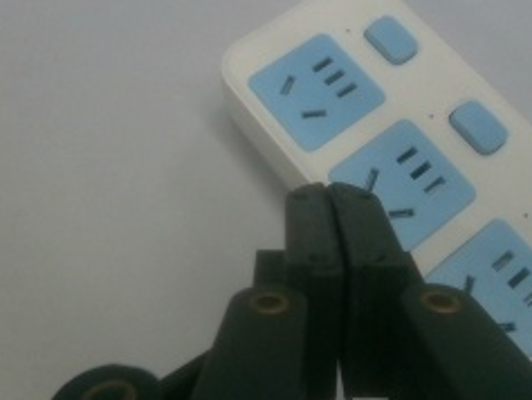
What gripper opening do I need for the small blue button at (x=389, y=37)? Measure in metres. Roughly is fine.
0.02
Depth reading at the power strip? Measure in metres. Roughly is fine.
0.16
